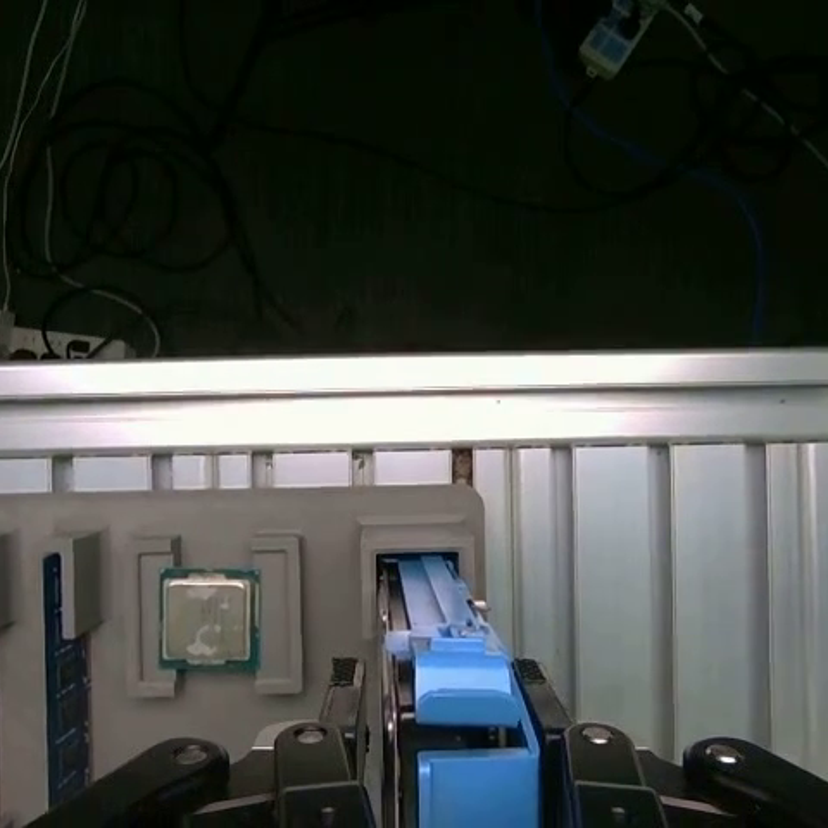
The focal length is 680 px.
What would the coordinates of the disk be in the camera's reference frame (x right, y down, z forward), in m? (0.009, 0.047, 0.178)
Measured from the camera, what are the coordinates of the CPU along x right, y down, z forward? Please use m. (-0.072, 0.072, 0.250)
